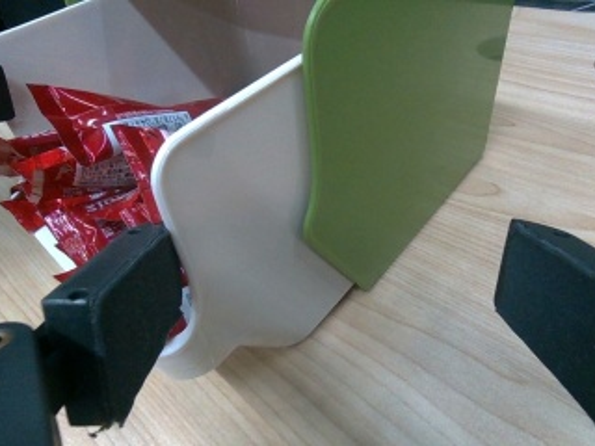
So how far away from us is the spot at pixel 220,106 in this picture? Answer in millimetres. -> 80 mm
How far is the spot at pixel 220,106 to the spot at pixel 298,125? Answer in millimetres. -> 22 mm
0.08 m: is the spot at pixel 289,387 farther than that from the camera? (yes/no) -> Yes
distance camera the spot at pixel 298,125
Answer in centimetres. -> 9.6 cm
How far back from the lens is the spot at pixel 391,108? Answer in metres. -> 0.133 m
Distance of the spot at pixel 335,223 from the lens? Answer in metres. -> 0.135 m
